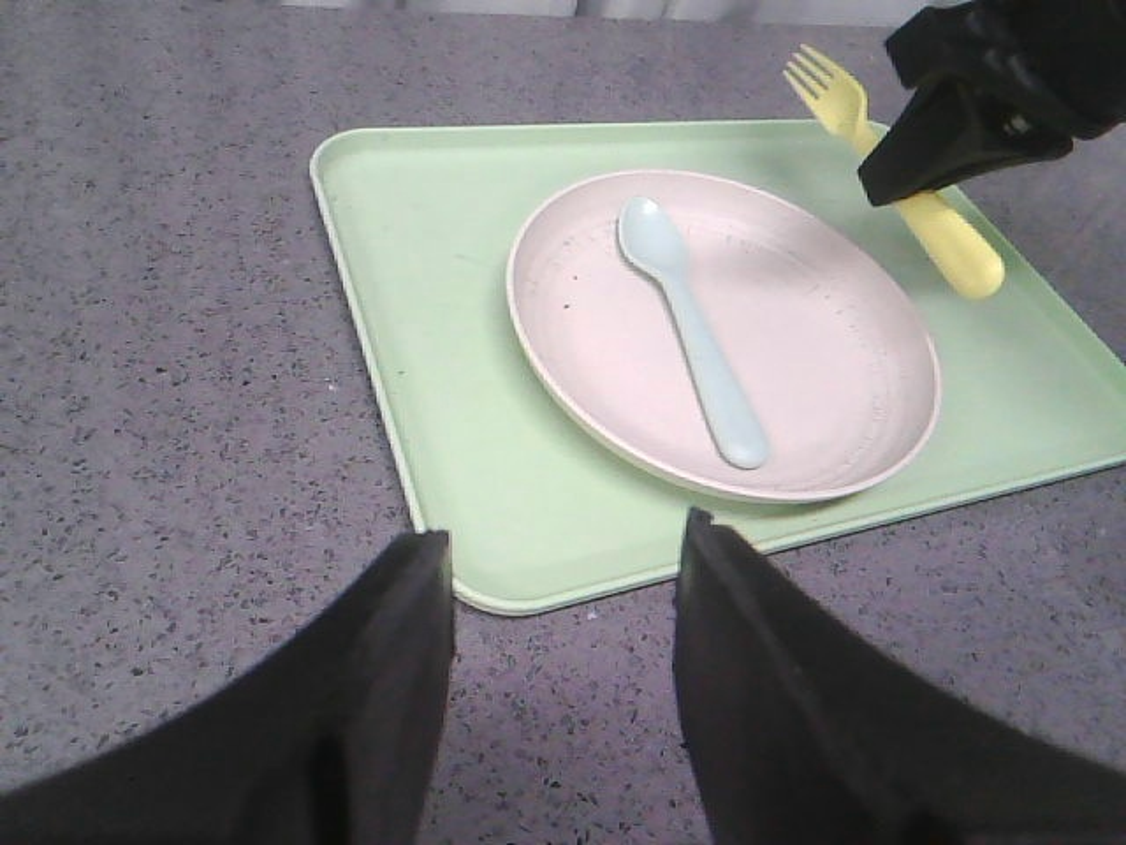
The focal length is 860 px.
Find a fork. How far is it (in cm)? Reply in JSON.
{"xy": [963, 256], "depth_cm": 36.0}
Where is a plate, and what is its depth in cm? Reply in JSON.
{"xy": [827, 344], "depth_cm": 41.6}
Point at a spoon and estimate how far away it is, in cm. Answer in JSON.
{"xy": [651, 242], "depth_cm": 42.5}
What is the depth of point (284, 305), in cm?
36.7
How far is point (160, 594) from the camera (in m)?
0.28
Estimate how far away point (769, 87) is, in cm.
58.9
